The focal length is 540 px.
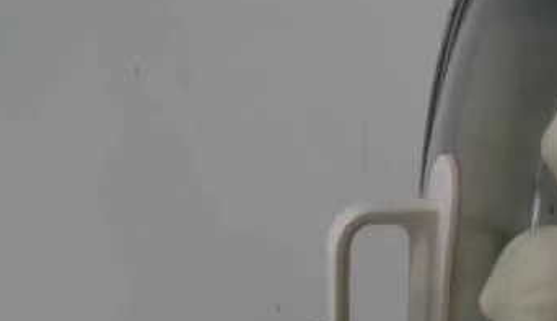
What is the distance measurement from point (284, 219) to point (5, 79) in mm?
295

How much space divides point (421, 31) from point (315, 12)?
10.1cm

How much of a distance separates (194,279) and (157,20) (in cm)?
24.7

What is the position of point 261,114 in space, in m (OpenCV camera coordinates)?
(-0.015, -0.042, 0.516)

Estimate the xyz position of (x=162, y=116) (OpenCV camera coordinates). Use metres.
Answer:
(-0.109, -0.040, 0.520)

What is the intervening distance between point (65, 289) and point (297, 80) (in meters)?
0.301

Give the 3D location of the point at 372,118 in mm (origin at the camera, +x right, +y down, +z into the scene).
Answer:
(90, -39, 511)

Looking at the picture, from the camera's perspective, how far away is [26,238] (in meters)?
0.526

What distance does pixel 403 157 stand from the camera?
509mm

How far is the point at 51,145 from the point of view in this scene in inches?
20.65

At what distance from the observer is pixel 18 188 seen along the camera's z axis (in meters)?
0.527

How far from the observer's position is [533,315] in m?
0.243

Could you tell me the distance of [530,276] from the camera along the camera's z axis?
0.253m

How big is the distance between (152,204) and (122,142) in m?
0.064

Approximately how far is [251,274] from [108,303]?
0.469 feet

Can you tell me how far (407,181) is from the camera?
0.508 m

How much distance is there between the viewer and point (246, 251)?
51.5cm

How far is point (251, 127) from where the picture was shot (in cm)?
51.6
